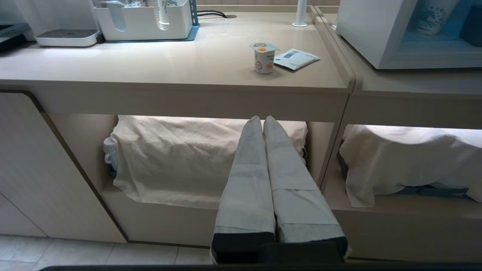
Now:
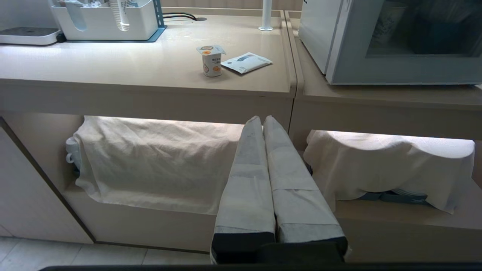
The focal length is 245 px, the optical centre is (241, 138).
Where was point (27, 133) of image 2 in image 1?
[71, 135]
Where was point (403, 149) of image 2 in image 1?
[446, 142]
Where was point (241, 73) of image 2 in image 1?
[293, 70]
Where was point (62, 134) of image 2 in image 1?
[100, 135]
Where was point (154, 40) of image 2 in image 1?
[192, 39]
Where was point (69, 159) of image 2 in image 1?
[107, 160]
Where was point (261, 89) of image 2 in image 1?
[317, 84]
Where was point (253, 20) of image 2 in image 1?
[284, 16]
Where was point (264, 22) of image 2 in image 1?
[298, 18]
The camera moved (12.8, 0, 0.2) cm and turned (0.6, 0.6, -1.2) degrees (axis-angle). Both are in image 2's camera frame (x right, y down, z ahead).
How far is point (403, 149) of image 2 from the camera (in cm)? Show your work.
Match in image 1: (446, 142)
Lens distortion: small
Without the rotation = (446, 142) rotated by (-0.6, -0.6, 1.2) degrees = (442, 149)
Parallax in x = 442 - 403 = 39 px
Pixels from centre = 442 - 241 = 201 px
Depth = (focal length · move right - pixels from centre · move ahead) / parallax = (245 · 12.8 - 201 · 0.2) / 39 = (3136 - 40.2) / 39 = 3095.8 / 39 = 79.4 cm
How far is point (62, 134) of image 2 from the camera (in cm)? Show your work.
Match in image 1: (100, 135)
Lens distortion: small
Without the rotation = (100, 135) rotated by (-0.6, -0.6, 1.2) degrees = (97, 135)
Parallax in x = 97 - 62 = 35 px
Pixels from centre = 97 - 241 = -144 px
Depth = (focal length · move right - pixels from centre · move ahead) / parallax = (245 · 12.8 - (-144) · 0.2) / 35 = (3136 - (-28.8)) / 35 = 3164.8 / 35 = 90.4 cm
